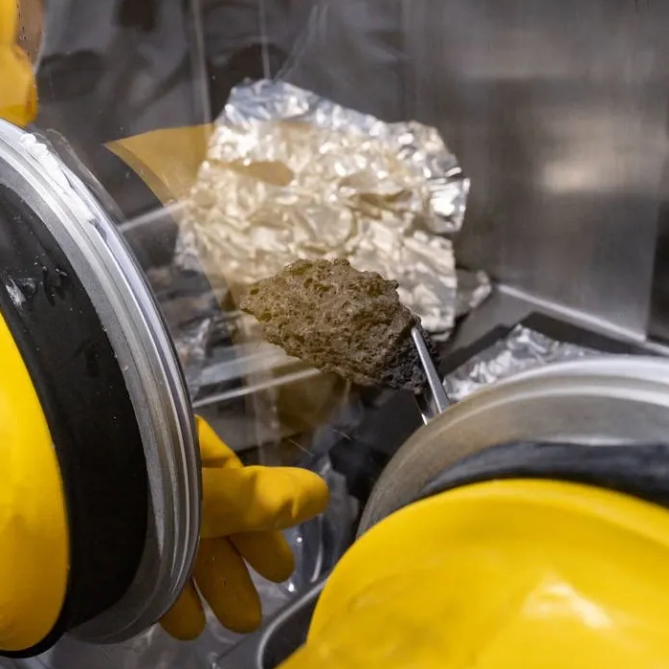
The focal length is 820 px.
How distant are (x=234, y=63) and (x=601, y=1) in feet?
1.46

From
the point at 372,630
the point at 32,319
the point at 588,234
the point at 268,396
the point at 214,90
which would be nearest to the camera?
the point at 372,630

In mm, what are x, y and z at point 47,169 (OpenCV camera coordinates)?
(-147, -84, 419)

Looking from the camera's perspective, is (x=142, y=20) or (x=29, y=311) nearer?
(x=29, y=311)

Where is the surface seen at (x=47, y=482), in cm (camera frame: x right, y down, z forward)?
(-14, 7, 39)

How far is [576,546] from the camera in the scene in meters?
0.28

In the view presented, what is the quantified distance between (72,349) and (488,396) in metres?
0.19

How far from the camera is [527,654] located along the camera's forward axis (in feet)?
0.91

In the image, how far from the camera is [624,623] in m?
0.26

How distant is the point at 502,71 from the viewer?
2.56ft

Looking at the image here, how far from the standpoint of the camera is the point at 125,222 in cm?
55

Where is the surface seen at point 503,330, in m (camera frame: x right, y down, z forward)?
(0.16, 0.00, 0.78)

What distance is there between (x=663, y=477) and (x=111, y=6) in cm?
81

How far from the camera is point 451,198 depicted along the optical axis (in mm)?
829

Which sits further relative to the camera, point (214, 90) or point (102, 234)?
point (214, 90)

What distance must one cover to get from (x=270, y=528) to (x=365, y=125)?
0.53m

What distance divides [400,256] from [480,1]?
25 cm

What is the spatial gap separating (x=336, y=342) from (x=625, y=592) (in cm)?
22

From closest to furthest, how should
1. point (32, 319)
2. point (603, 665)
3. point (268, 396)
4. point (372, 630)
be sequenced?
point (603, 665)
point (372, 630)
point (32, 319)
point (268, 396)

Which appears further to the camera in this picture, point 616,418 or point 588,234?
point 588,234

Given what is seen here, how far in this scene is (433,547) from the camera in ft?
1.05

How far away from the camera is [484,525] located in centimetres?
30

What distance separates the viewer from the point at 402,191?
826 mm
